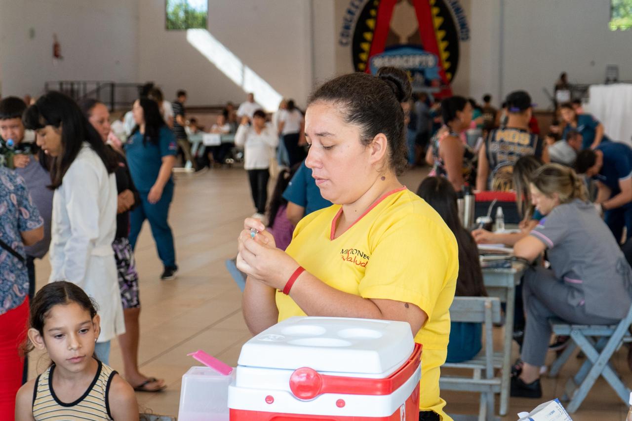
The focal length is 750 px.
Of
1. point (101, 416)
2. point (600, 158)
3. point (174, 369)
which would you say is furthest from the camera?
point (600, 158)

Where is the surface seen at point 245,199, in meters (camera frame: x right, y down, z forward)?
(-1.16, -0.19, 12.21)

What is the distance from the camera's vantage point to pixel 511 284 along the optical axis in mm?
3744

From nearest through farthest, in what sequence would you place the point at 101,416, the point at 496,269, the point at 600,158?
the point at 101,416
the point at 496,269
the point at 600,158

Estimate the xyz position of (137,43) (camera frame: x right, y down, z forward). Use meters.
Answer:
(-5.28, -4.94, 22.11)

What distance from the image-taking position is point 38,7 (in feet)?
59.4

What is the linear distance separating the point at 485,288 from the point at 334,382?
2560 millimetres

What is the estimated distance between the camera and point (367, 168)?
1549 millimetres

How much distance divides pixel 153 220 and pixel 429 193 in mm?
3594

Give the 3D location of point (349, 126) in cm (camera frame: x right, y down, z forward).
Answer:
(7, -17, 150)

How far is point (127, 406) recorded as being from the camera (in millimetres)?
2098

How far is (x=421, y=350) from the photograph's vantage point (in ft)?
4.65

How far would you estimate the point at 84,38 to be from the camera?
19.9 metres

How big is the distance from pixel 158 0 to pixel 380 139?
21.7 metres

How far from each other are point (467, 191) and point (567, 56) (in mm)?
15955

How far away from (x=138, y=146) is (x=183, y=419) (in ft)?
16.9

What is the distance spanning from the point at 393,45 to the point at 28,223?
1878 centimetres

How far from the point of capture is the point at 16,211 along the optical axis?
101 inches

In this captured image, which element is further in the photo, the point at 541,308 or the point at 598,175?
the point at 598,175

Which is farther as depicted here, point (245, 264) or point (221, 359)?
point (221, 359)

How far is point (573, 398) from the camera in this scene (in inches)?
149

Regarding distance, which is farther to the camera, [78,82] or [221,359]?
[78,82]

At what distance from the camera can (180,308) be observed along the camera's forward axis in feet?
19.0
